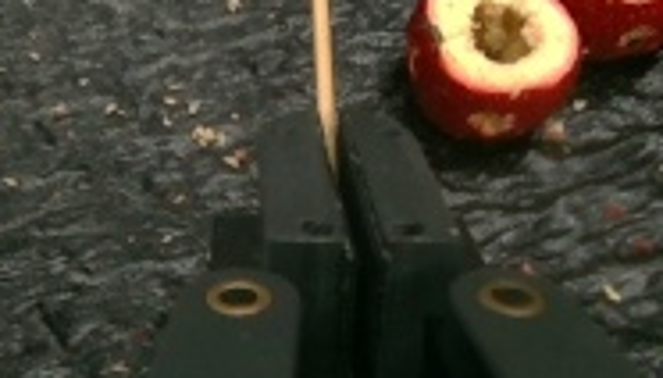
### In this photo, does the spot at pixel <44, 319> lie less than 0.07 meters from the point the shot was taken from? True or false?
False

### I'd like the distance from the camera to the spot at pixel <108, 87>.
0.132 meters.

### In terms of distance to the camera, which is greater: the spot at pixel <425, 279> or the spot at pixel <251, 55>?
The spot at pixel <251, 55> is more distant.

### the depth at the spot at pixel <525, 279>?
I'd say 0.076 meters.

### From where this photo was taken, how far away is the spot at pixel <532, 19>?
I'd say 0.135 meters.

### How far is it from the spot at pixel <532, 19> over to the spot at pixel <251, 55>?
Around 0.050 meters, point to point.

